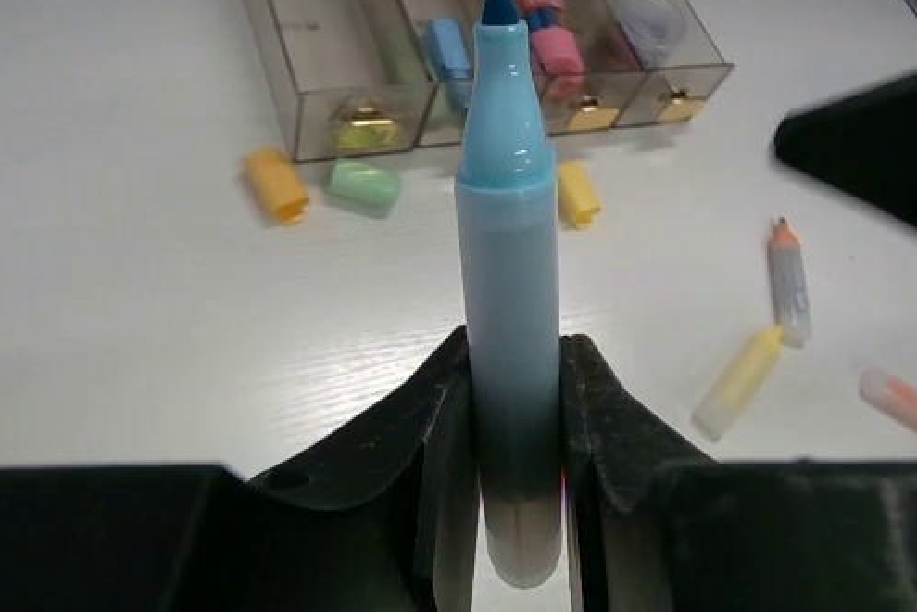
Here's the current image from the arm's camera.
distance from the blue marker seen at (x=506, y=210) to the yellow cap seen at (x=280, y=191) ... 34.4 centimetres.
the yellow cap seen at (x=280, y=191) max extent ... 4.6 centimetres.
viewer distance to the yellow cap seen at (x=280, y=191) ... 40.5 centimetres.
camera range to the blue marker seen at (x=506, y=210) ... 9.6 centimetres.
